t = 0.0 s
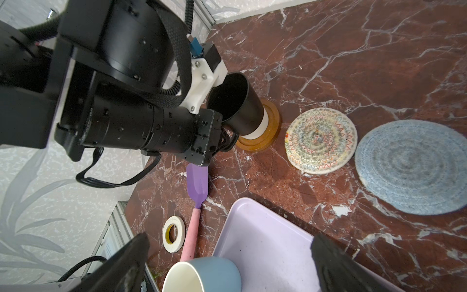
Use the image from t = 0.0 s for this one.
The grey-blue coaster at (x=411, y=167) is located 250mm from the end effector's fingertips.
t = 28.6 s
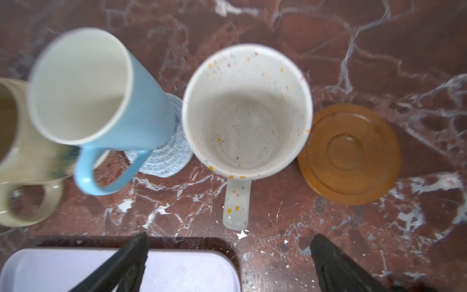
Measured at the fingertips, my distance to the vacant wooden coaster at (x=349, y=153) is 176mm.
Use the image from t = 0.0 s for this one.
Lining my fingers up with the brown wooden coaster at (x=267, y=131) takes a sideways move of 82mm to the right.
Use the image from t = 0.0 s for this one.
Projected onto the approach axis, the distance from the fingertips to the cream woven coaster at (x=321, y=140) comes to 179mm.
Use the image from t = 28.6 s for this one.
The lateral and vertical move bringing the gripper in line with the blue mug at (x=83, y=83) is 130mm to the left and 69mm up.
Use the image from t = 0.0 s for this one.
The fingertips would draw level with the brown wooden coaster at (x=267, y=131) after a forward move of 234mm.
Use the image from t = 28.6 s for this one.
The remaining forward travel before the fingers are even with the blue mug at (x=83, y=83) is 99mm.
